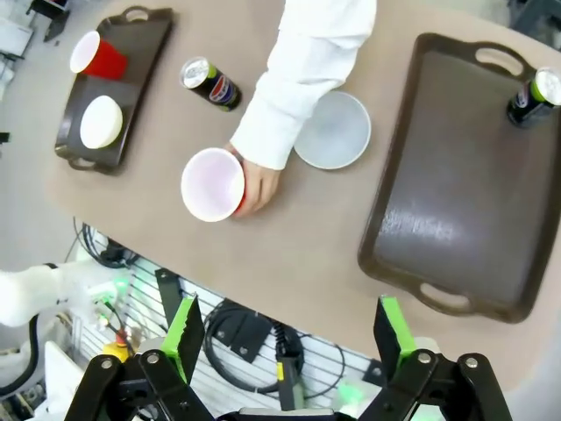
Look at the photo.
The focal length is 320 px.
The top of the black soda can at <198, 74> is 115 millimetres above the table.
